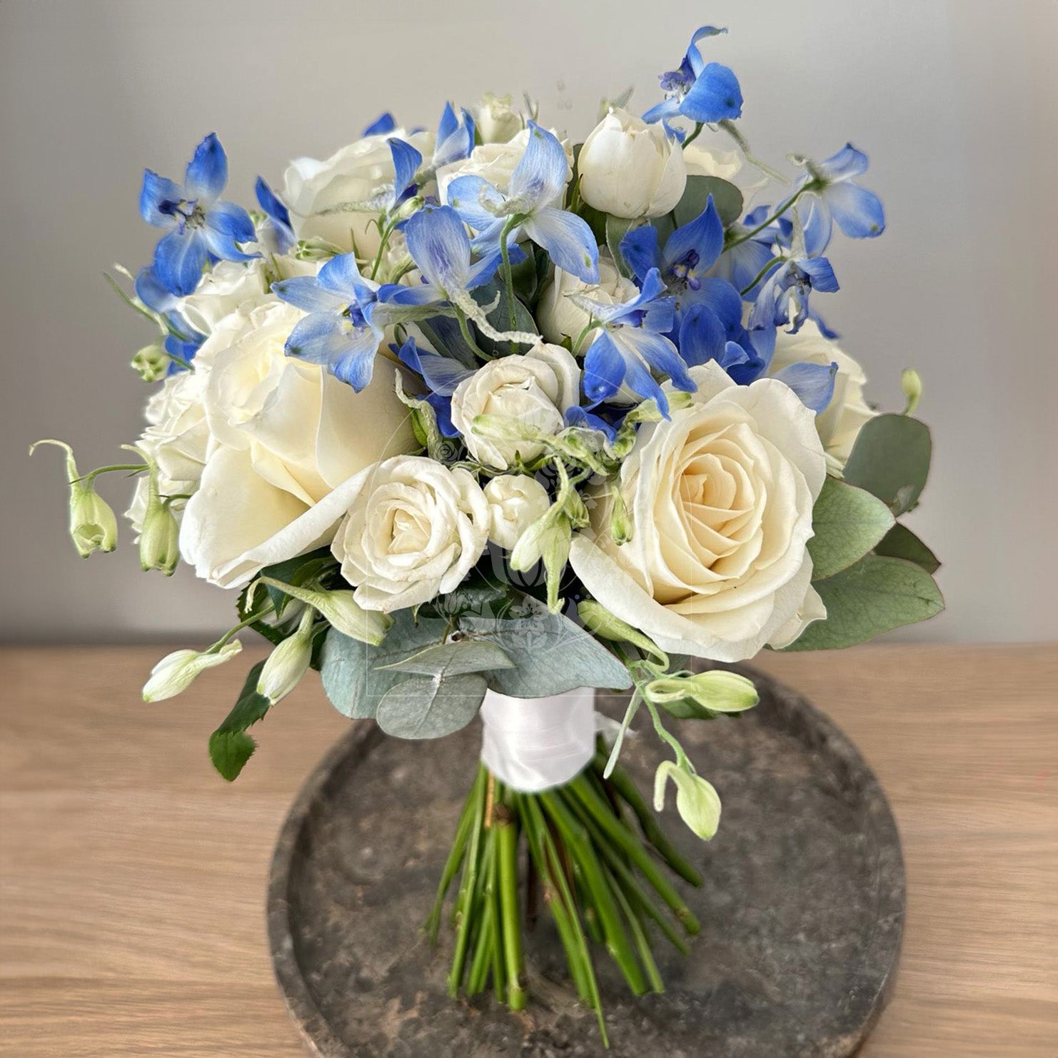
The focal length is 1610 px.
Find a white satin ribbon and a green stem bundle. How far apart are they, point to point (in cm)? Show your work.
White satin ribbon: pixel (537, 737), depth ≈ 57.0 cm
Green stem bundle: pixel (568, 878), depth ≈ 59.1 cm
Difference in the image plane ≈ 5.6 cm
Depth difference = 59.1 − 57.0 = 2.1 cm
Distance = √(difference in the image plane² + depth difference²) = √(5.6² + 2.1²) = 6.0 cm
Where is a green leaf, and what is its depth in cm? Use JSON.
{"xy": [869, 602], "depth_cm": 50.5}
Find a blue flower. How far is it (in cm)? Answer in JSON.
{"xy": [195, 219], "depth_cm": 48.7}
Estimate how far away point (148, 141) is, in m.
0.544
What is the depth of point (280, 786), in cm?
72.9
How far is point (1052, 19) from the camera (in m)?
0.534
